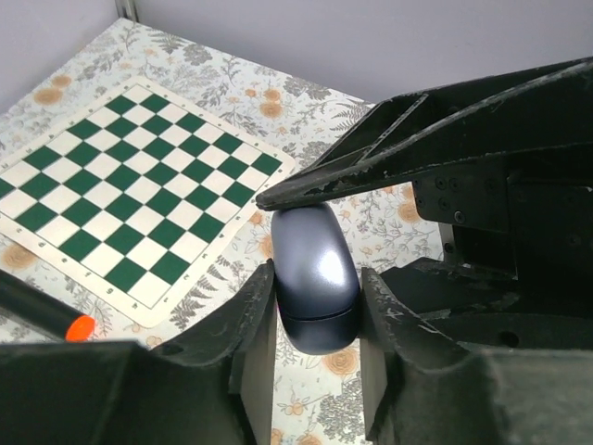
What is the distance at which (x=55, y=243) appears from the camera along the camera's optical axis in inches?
20.65

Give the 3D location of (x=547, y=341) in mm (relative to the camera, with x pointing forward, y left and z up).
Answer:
(129, -86, -41)

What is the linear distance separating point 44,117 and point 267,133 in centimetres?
34.1

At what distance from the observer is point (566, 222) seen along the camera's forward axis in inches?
5.15

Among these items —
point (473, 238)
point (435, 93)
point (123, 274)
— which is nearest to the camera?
point (435, 93)

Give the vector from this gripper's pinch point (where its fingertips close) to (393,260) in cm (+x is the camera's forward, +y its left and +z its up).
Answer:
(41.8, -13.2, -3.5)

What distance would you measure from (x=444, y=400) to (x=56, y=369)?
40mm

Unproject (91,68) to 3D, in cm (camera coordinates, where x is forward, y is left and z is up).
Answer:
(71.6, 35.5, 26.8)

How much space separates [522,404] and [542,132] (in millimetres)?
104

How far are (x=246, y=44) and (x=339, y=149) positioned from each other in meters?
0.720

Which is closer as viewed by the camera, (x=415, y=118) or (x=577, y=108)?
(x=577, y=108)

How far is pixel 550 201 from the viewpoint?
133 mm

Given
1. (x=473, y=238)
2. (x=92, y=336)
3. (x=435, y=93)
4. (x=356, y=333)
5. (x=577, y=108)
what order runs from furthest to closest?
(x=92, y=336)
(x=473, y=238)
(x=435, y=93)
(x=356, y=333)
(x=577, y=108)

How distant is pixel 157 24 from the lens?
831 millimetres

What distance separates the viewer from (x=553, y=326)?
128 mm

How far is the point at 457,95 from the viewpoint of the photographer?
14.8 cm

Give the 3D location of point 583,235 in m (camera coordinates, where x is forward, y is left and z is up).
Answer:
(0.128, -0.097, -0.004)

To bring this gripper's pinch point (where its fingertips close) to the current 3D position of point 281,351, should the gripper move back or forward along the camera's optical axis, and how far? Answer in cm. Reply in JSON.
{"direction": "forward", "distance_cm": 33.1}

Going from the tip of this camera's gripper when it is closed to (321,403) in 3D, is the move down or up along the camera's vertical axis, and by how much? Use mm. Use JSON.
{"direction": "down", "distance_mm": 187}

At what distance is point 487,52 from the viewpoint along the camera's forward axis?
25.69 inches

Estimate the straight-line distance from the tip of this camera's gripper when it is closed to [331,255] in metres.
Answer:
0.021

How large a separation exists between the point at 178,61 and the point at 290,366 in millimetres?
588

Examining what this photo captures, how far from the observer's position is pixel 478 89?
0.139 meters

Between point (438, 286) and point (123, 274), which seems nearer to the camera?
point (438, 286)

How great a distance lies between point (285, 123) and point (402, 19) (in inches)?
10.39

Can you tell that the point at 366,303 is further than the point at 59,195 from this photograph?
No

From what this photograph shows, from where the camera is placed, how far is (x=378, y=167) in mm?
132
